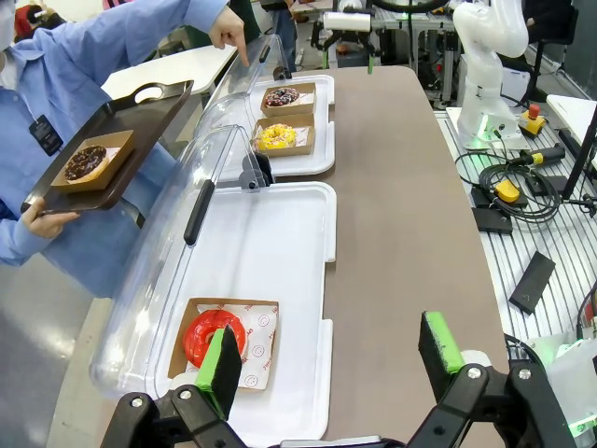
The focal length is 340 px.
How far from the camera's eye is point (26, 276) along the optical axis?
65.48 inches

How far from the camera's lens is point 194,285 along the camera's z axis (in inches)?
20.08

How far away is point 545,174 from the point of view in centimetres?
91.5

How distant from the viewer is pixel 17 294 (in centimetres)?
157.1

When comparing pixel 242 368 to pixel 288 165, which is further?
pixel 288 165

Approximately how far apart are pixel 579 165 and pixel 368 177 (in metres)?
0.57

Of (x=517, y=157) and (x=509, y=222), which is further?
(x=517, y=157)

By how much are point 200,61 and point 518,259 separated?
4.323 feet

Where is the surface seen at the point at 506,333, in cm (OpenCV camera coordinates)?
(43.9, 20.9, 57.4)

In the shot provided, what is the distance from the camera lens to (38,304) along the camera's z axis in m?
1.52

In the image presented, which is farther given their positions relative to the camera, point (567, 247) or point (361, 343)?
point (567, 247)

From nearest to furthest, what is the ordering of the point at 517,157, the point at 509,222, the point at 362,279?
the point at 362,279 < the point at 509,222 < the point at 517,157

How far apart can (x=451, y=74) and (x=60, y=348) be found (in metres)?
2.90

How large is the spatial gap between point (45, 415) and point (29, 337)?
1.590 feet

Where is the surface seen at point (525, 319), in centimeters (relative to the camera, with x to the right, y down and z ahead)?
(50.5, 19.0, 59.1)

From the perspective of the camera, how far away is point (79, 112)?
0.53 metres

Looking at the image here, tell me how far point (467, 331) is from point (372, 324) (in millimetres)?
148

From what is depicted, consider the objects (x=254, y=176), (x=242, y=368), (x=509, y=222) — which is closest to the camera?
(x=242, y=368)

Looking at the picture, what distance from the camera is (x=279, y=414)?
0.38m

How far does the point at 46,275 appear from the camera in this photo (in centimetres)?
165.9

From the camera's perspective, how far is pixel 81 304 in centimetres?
152.1

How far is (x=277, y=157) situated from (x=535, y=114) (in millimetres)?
1071

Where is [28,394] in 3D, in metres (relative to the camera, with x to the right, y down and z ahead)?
(-1.301, 0.806, 1.165)
